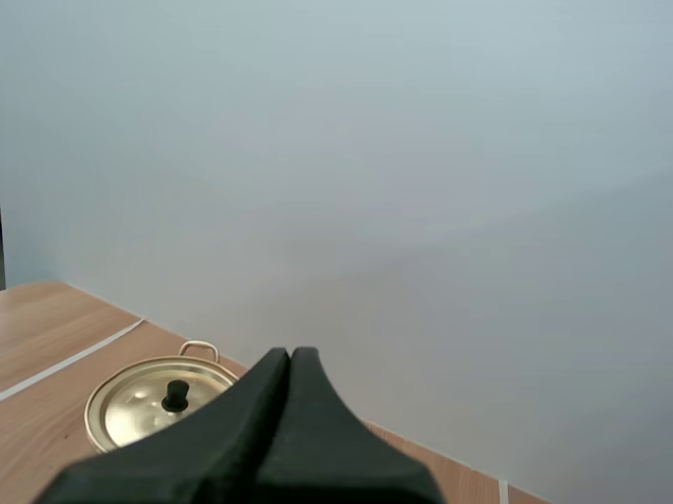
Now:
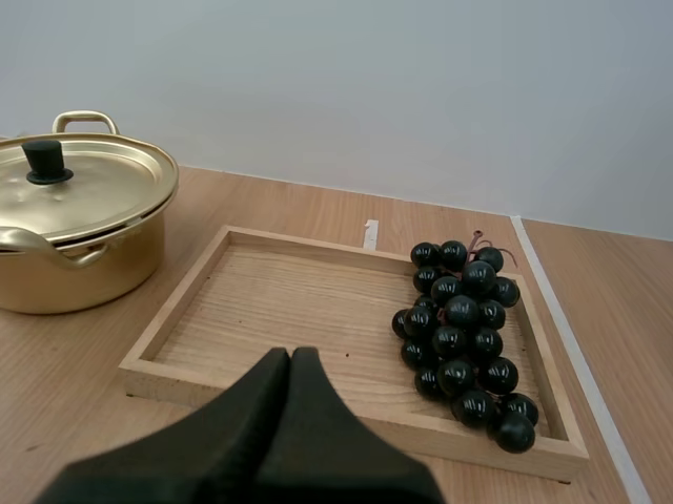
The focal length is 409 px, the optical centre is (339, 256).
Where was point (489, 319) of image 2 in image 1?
out of view
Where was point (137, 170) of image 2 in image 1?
hidden
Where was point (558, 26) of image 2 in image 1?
[540, 357]
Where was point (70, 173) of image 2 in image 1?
[186, 404]
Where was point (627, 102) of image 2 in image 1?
[594, 419]
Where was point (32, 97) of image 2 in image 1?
[164, 298]
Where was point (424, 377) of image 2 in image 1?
out of view
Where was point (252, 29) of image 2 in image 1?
[326, 303]
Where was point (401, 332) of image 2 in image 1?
out of view
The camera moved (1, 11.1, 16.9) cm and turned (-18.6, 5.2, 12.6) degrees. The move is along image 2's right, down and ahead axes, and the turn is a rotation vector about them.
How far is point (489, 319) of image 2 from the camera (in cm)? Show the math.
Match in image 1: out of view, so can't triangulate
Depth by eye ≈ 25.1 cm
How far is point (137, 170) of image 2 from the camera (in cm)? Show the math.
Match in image 1: hidden, so can't triangulate
Depth by eye ≈ 32.3 cm
